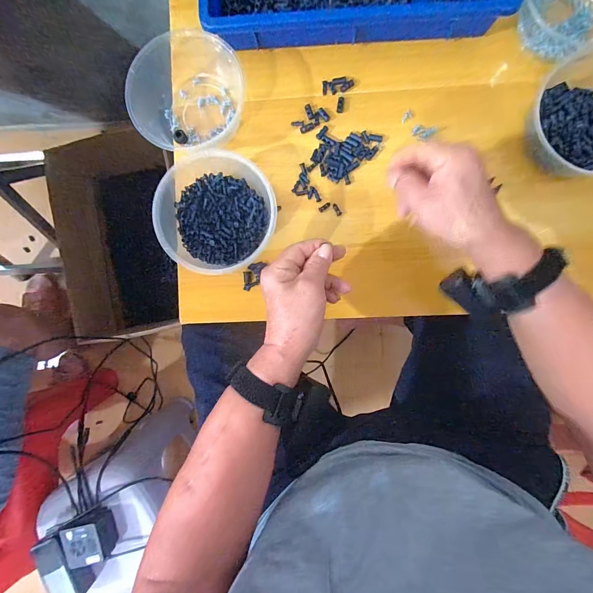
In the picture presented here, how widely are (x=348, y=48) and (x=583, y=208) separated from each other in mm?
386

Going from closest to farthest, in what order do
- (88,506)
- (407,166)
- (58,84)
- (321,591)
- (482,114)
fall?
1. (321,591)
2. (407,166)
3. (482,114)
4. (88,506)
5. (58,84)

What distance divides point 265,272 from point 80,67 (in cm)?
99.0

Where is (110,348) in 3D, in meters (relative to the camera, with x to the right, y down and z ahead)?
(-0.585, 0.162, 1.006)

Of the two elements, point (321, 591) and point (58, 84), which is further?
point (58, 84)

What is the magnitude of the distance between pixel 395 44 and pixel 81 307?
85.6 centimetres

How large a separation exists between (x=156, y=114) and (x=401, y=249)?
1.184ft

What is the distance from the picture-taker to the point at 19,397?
670 mm

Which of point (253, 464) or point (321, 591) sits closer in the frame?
point (321, 591)

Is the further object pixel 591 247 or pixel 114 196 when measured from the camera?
pixel 114 196

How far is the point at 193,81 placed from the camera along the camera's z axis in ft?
1.419

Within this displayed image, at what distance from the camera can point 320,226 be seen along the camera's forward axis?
42.1 centimetres

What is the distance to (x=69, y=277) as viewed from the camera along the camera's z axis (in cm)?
80.2

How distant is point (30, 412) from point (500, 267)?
91.7 centimetres

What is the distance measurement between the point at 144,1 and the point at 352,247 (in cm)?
62.9

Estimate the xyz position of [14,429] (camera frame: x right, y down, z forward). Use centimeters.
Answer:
(-58.6, 27.6, 66.6)

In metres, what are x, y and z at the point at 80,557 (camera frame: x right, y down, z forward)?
(-0.434, 0.524, 0.644)

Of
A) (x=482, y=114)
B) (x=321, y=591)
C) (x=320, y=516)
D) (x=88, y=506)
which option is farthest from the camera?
(x=88, y=506)

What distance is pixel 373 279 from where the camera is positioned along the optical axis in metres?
0.407

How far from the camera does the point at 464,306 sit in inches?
13.69

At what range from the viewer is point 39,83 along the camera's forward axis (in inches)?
32.81

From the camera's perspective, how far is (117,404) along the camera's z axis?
1043 mm

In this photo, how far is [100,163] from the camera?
34.31 inches
